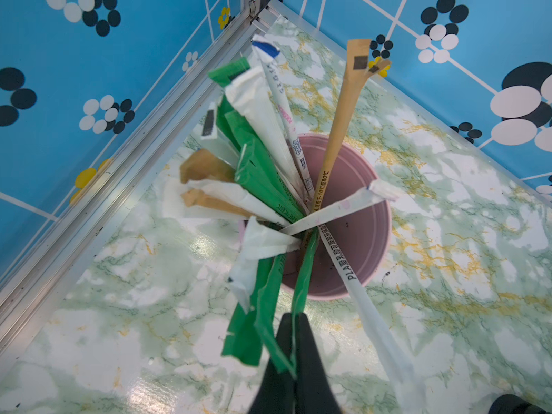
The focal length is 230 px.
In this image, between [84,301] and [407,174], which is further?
[407,174]

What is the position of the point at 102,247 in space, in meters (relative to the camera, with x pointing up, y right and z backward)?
(-0.040, -0.189, -0.273)

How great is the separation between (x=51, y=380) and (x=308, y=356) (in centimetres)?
30.8

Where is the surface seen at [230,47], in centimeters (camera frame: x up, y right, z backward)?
(23.6, -7.0, -35.8)

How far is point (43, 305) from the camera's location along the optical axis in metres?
0.26

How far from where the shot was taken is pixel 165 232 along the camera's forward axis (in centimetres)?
28.4

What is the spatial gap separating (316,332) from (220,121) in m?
0.28

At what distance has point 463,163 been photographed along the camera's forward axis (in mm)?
364

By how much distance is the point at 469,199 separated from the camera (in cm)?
35.5

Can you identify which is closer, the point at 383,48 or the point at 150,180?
the point at 150,180

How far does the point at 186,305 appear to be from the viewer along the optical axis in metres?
0.28

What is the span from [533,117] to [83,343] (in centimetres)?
63.8

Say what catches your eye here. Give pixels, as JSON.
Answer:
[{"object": "green-wrapped straw", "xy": [302, 283]}]

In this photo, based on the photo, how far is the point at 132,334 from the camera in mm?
265

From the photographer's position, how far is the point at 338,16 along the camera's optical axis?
350 mm

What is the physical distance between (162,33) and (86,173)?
0.19 m

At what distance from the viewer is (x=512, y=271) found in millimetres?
346

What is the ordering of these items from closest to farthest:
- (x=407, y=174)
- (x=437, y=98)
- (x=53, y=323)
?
(x=53, y=323), (x=407, y=174), (x=437, y=98)
